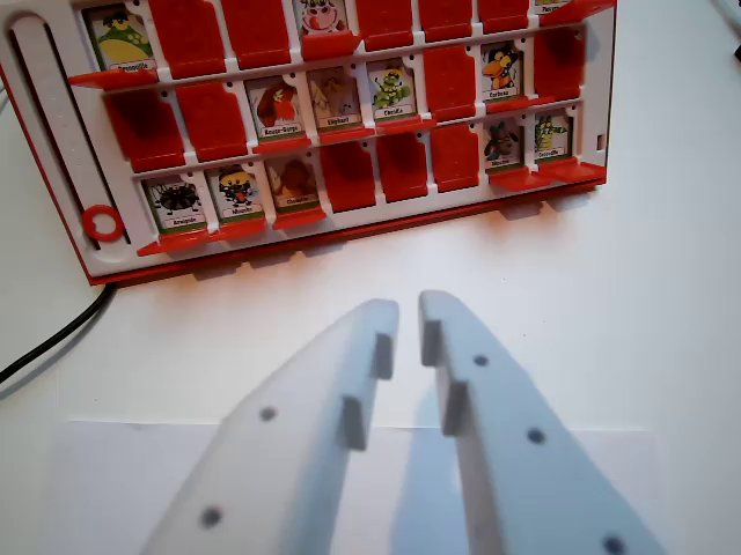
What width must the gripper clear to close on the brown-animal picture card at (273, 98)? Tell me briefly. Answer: Roughly 2.5 cm.
